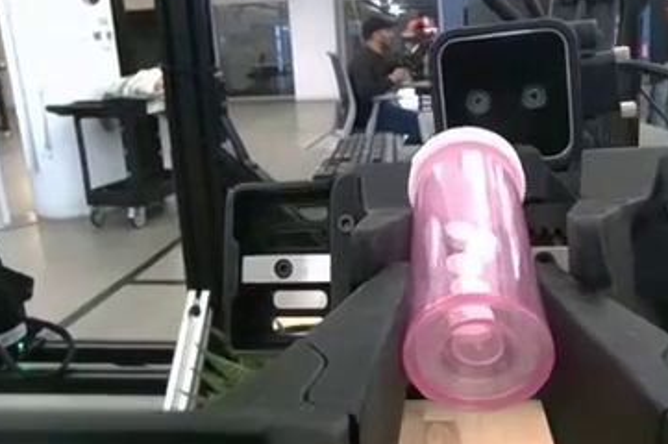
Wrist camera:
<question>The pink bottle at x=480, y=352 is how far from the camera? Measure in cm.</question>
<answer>8.9 cm, roughly.</answer>
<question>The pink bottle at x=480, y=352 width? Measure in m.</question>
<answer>roughly 0.020 m</answer>
